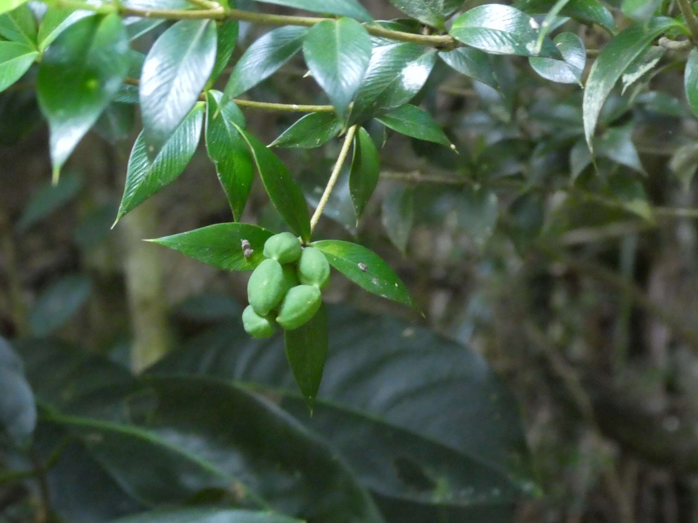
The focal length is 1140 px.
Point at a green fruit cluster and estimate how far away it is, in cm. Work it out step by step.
Pixel: (285, 286)
Endpoints: (258, 337), (306, 247)
Size in pixels = √((306 − 258)² + (337 − 247)²) = 102 px
Actual size ≈ 2.8 cm
Distance = focal length × actual size / size in pixels = 1140 × 2.8 / 102 = 31.3 cm
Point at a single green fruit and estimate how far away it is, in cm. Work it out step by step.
Pixel: (267, 287)
Endpoints: (260, 315), (273, 259)
Size in pixels = √((273 − 260)² + (315 − 259)²) = 57 px
Actual size ≈ 1.6 cm
Distance = focal length × actual size / size in pixels = 1140 × 1.6 / 57 = 32.0 cm
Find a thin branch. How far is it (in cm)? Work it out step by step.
Pixel: (333, 175)
Endpoints: (310, 230), (355, 126)
Size in pixels = √((355 − 310)² + (230 − 126)²) = 113 px
Actual size ≈ 3.3 cm
Distance = focal length × actual size / size in pixels = 1140 × 3.3 / 113 = 33.3 cm
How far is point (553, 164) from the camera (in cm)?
45.5
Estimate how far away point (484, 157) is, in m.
0.475
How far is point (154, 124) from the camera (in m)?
0.285
